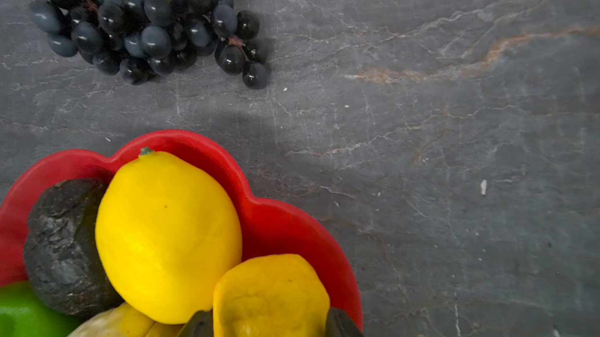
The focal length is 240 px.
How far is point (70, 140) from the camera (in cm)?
21.0
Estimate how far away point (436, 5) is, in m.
0.178
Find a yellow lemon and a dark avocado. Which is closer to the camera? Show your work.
Yellow lemon: at (272, 297), depth ≈ 9.8 cm
Dark avocado: at (70, 282), depth ≈ 12.5 cm
Depths: 9.8 < 12.5
Closer to the camera: yellow lemon
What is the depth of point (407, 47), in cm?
17.6
